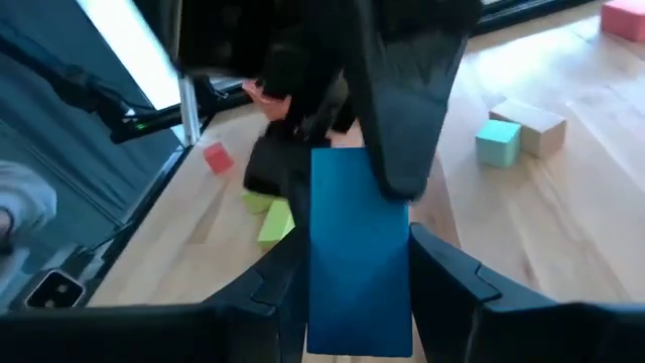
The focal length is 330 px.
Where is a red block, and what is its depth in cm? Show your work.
Pixel: (218, 157)
Opposite edges: (210, 147), (225, 169)
Span in the image = √((225 - 210)² + (169 - 147)²) = 27 px
True span ≈ 3.9 cm
Distance = focal length × true span / span in the image = 330 × 3.9 / 27 = 47.7 cm
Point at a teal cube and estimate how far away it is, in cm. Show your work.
Pixel: (498, 136)
Opposite edges: (498, 121), (498, 166)
Span in the image = 166 - 121 = 45 px
True span ≈ 4.2 cm
Distance = focal length × true span / span in the image = 330 × 4.2 / 45 = 30.8 cm
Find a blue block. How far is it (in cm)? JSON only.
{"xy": [359, 281], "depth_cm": 9.2}
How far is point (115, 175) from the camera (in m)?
2.136
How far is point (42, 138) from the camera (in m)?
1.786
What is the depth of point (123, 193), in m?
2.168
